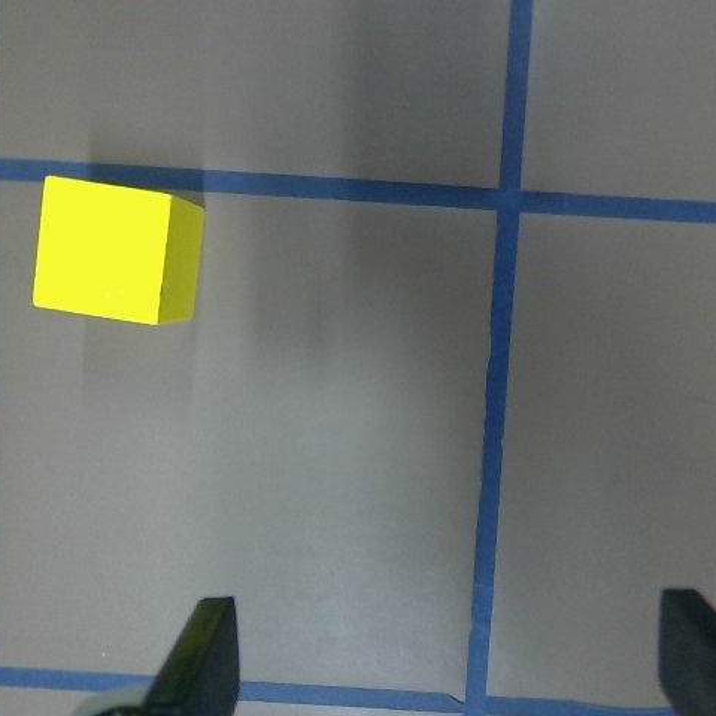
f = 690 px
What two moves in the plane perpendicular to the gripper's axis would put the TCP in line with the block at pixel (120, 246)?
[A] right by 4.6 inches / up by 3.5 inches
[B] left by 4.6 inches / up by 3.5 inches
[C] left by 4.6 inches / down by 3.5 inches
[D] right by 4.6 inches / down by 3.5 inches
B
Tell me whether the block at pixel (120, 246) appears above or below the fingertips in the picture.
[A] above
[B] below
A
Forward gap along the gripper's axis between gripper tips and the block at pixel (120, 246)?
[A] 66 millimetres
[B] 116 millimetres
B
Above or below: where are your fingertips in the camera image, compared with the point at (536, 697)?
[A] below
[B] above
B
